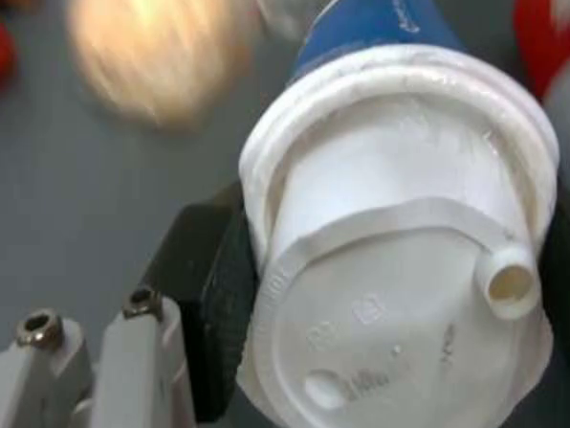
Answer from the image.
1. is the camera less than 4 inches away from the cup located at [399, 216]
Reply YES or NO.
YES.
2. Which is at less depth: the spot at pixel [407, 214] or the spot at pixel [55, 6]?
The spot at pixel [407, 214].
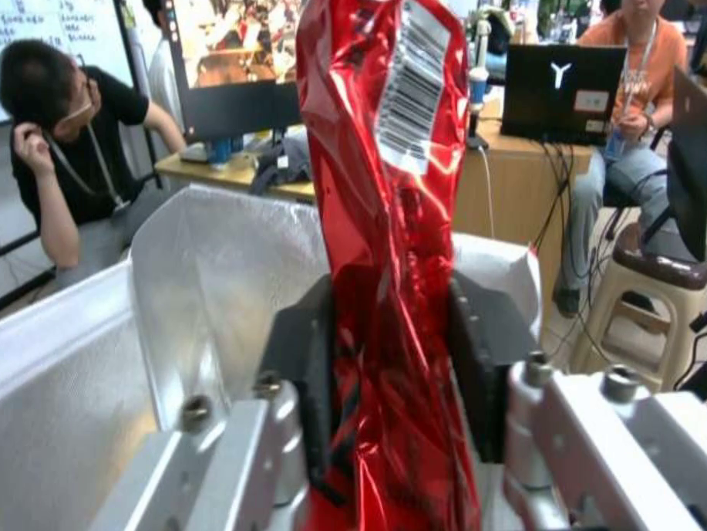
3. is the camera less than 80 inches away from the spot at pixel [269, 181]
Reply YES or NO.
YES.
4. Which is at less depth: the spot at pixel [575, 55] or the spot at pixel [21, 16]?
The spot at pixel [575, 55].
